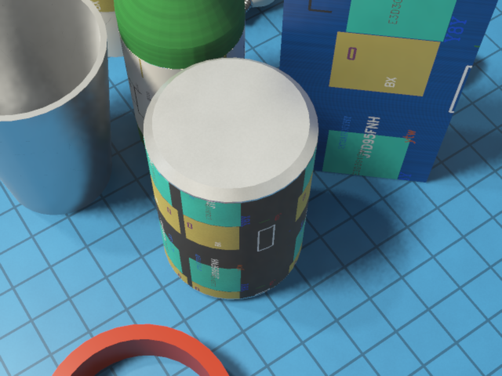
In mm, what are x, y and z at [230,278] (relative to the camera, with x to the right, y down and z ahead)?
(-10, 44, 384)

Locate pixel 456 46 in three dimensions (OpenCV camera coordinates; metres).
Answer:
(0.090, -0.062, 0.348)

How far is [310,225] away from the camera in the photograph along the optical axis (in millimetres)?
433

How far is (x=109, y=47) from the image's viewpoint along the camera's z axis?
19.01 inches

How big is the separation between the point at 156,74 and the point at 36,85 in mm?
86

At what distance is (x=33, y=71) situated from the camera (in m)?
0.422

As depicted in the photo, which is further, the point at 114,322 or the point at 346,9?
the point at 114,322

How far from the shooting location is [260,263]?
14.76 inches

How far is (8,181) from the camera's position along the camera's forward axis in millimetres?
403

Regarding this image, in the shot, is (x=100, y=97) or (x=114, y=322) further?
(x=114, y=322)

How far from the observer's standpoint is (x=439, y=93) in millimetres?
378

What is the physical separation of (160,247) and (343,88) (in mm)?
129

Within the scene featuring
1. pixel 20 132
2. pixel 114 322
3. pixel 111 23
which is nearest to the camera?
pixel 20 132

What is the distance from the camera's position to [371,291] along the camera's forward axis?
414 mm

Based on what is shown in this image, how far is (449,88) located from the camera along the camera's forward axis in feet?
1.226

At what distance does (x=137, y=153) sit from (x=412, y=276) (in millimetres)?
168

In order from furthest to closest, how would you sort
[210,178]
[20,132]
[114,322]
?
[114,322] > [20,132] > [210,178]

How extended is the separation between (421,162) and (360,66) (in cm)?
8.6

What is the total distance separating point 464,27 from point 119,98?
0.715 feet

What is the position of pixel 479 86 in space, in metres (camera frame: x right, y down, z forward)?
(0.138, -0.061, 0.482)

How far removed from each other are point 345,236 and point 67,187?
0.149 m

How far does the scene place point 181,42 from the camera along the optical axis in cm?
36.0

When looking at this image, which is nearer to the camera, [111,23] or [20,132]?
[20,132]
